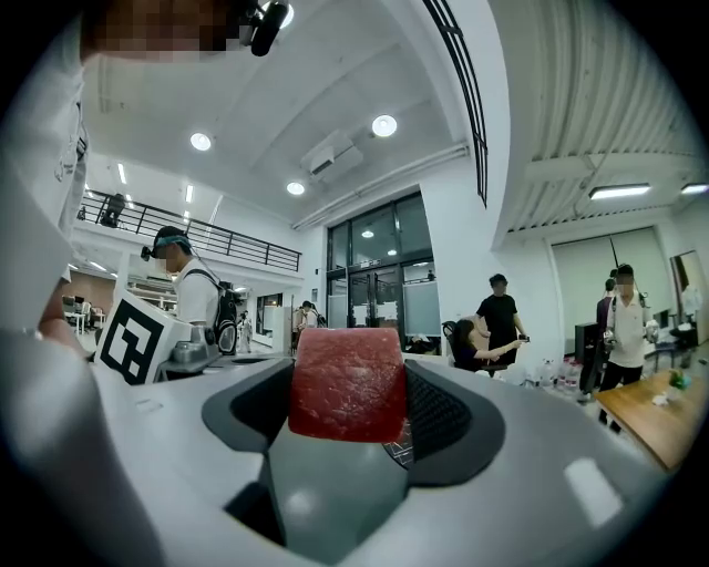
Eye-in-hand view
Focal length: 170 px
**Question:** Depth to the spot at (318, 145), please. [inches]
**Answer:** 141 inches

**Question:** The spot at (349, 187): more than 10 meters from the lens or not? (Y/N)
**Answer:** N

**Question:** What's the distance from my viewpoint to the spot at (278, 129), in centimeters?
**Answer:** 345 centimeters

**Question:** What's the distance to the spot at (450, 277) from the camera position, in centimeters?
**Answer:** 324 centimeters

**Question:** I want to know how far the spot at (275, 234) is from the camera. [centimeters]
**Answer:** 581 centimeters

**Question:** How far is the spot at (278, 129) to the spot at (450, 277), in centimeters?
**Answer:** 579 centimeters

